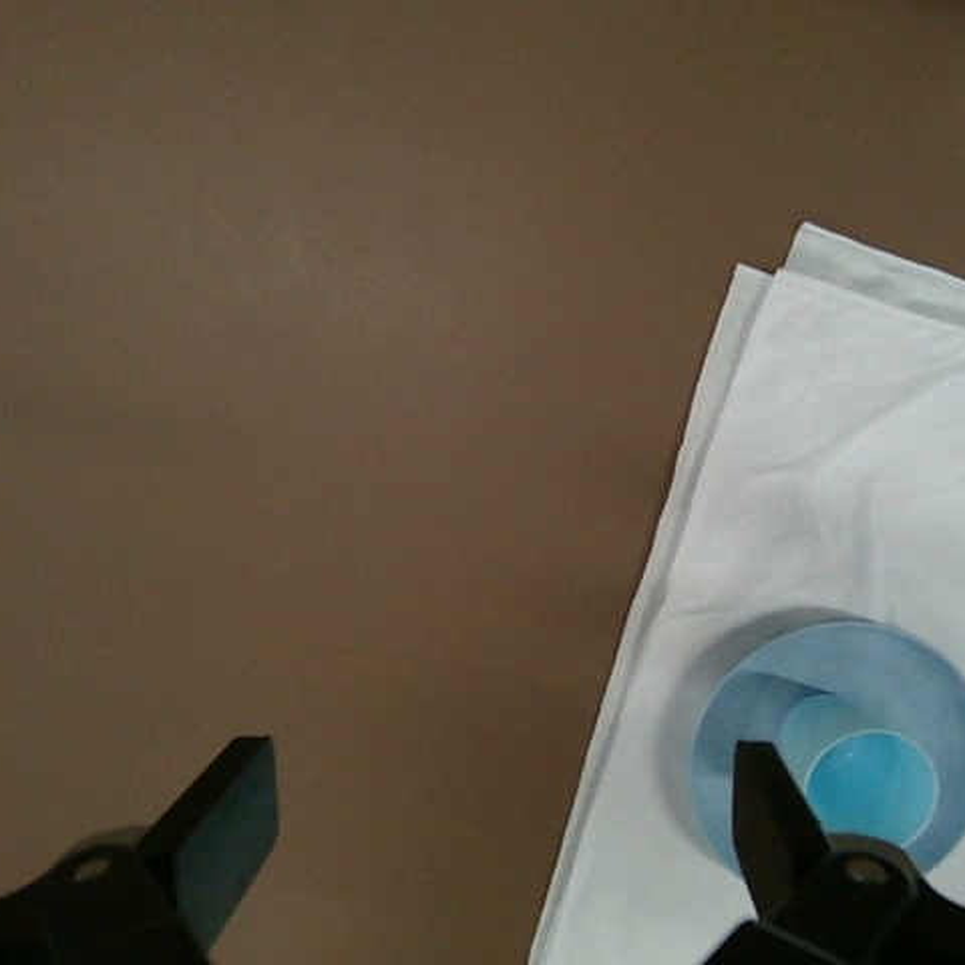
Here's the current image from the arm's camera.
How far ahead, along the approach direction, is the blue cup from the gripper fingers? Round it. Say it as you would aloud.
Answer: Thirty-one centimetres
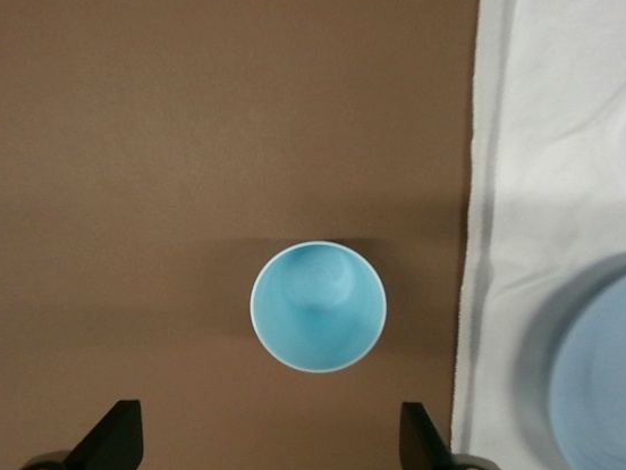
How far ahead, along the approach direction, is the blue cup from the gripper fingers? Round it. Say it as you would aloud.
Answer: Seventeen centimetres
